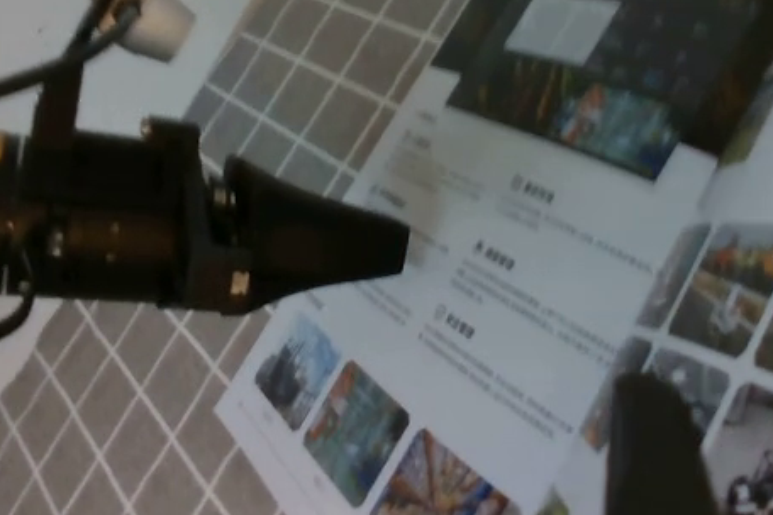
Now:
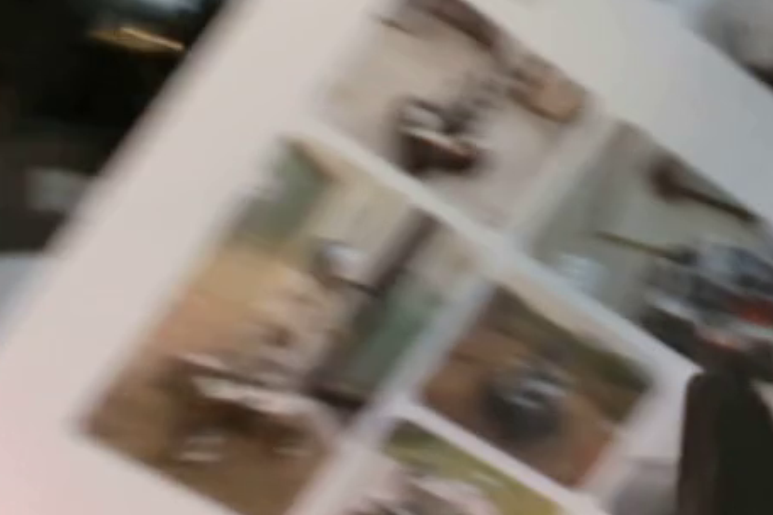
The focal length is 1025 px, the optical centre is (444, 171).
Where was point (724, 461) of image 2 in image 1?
on the gripper
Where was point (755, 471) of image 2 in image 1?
on the gripper
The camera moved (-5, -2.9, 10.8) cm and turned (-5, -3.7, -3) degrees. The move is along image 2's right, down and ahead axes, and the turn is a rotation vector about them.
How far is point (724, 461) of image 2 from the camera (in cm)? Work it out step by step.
In image 1: it moves with the camera, so can't triangulate
Depth ≈ 9.3 cm
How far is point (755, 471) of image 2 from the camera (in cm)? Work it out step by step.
In image 1: it moves with the camera, so can't triangulate
Depth ≈ 9.2 cm
